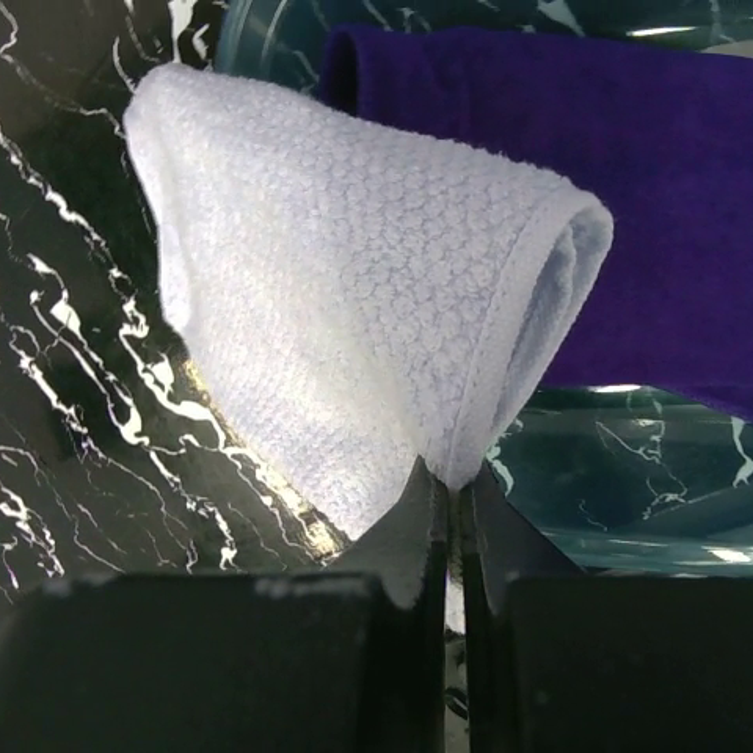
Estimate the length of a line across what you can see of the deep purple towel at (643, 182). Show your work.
Actual size: about 14.4 cm
Opposite edges: (623, 382), (658, 48)
Size in the image = sqrt((658 - 623)^2 + (382 - 48)^2) = 336 px
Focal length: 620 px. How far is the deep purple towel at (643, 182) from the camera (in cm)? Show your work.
Depth = focal length * actual size / size in the image = 620 * 14.4 / 336 = 26.6 cm
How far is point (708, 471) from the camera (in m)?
0.331
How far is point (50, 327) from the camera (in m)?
0.351
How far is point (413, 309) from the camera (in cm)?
12.9
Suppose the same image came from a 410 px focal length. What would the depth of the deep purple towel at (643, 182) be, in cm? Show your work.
Depth = focal length * actual size / size in the image = 410 * 14.4 / 336 = 17.6 cm
